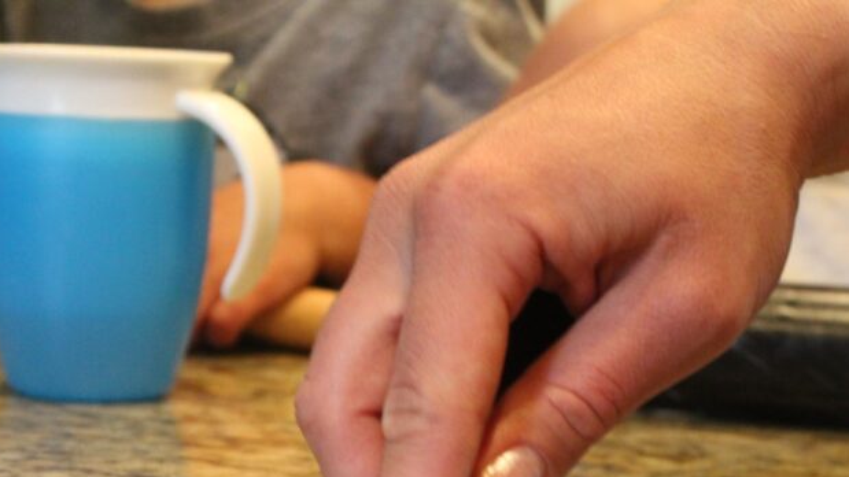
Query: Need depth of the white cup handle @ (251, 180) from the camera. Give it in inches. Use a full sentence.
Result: From the lens, the white cup handle @ (251, 180) is about 28.0 inches away.
